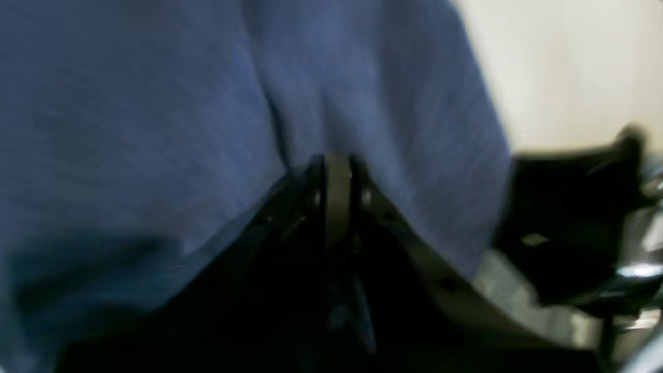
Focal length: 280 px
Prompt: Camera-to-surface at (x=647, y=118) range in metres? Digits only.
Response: 0.250

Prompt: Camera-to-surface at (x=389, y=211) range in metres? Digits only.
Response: 0.086

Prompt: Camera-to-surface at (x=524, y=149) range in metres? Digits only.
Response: 0.193

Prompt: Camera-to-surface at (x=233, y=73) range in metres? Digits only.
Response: 0.127

